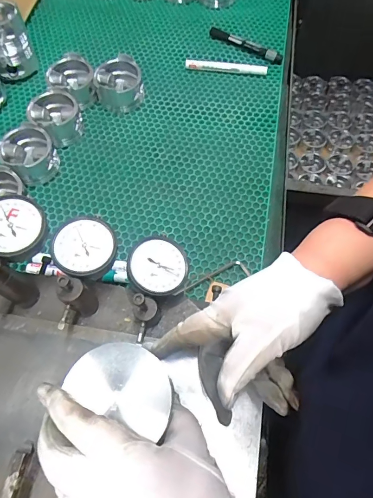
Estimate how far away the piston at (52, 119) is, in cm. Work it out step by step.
Edges: (34, 97), (77, 140)
Actual size ~ 9.8 cm
Size in the image = sqrt((77 - 34)**2 + (140 - 97)**2) = 61 px
Focal length ~ 360 px
Depth = focal length * actual size / size in the image = 360 * 9.8 / 61 = 57.8 cm
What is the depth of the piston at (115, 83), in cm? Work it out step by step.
Edges: (119, 54), (119, 113)
Actual size ~ 10.2 cm
Size in the image = 113 - 54 = 59 px
Depth = focal length * actual size / size in the image = 360 * 10.2 / 59 = 62.2 cm
